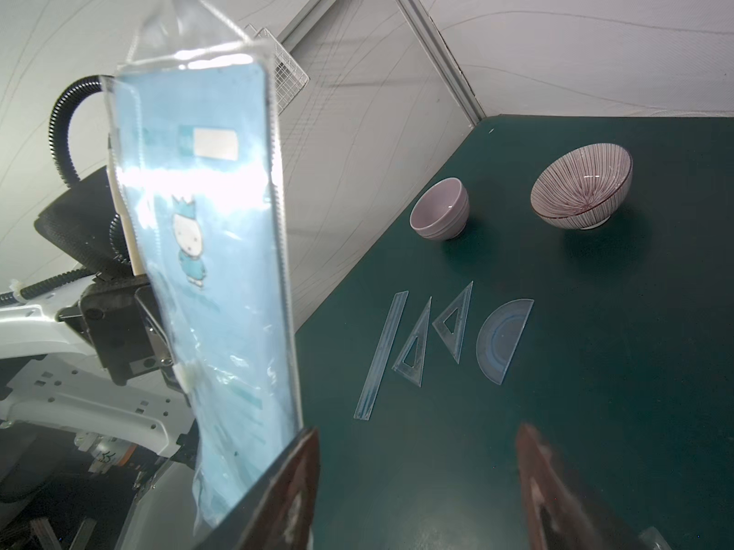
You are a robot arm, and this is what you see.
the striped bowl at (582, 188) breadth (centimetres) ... 13.0
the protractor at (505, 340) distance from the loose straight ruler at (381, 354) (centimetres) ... 21.5
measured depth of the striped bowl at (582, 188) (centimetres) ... 40.7
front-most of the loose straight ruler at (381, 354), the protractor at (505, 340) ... protractor
